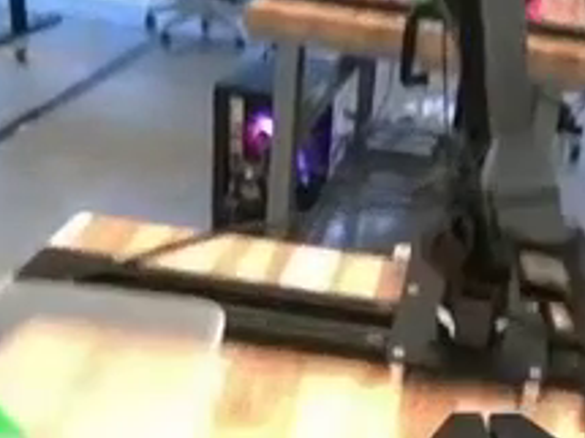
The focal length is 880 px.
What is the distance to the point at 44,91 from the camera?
399.4cm

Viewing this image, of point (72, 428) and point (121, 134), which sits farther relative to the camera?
point (121, 134)

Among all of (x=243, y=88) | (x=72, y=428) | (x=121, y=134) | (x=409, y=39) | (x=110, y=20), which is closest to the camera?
(x=72, y=428)

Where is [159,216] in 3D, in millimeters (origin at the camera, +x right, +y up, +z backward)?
(-417, 2, -2935)

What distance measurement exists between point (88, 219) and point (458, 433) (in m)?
0.865

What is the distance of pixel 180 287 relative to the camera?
786 mm

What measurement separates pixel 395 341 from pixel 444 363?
43mm

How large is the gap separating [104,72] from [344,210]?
2.219 m

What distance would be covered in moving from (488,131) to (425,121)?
262.4cm

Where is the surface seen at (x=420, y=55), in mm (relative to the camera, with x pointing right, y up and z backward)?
(263, 329, -1807)

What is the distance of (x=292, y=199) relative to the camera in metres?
2.111

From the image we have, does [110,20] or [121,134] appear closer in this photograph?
[121,134]

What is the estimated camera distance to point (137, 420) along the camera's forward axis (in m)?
0.613

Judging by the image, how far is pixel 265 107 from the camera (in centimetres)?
253.9

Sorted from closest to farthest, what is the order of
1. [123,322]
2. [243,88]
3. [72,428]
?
1. [72,428]
2. [123,322]
3. [243,88]

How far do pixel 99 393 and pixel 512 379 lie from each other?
0.309 meters

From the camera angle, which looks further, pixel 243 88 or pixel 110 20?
pixel 110 20

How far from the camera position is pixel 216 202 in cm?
271.8

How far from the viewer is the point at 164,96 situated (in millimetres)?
4023

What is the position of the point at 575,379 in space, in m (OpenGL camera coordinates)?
(0.224, -0.127, -0.668)

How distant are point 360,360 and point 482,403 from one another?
108 mm

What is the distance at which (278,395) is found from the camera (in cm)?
66.0

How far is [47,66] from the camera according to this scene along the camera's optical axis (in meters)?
4.278
